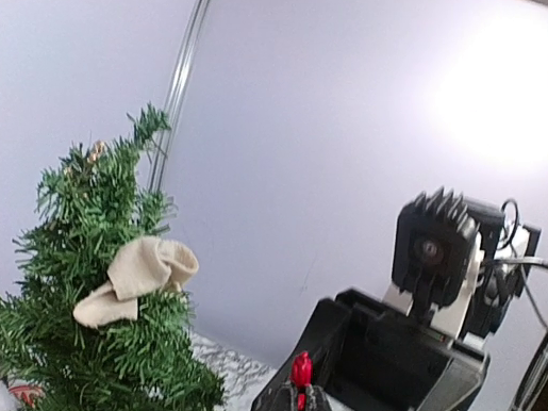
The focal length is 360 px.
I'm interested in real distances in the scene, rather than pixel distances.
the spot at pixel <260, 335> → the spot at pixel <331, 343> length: 27.3 inches.
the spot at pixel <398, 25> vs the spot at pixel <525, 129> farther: The spot at pixel <398, 25>.
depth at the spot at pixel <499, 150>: 24.0 inches.
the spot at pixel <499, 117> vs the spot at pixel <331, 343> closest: The spot at pixel <331, 343>.
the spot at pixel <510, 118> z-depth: 23.5 inches.
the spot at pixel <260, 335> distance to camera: 32.7 inches.
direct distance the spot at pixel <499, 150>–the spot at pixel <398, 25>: 13.4 inches.
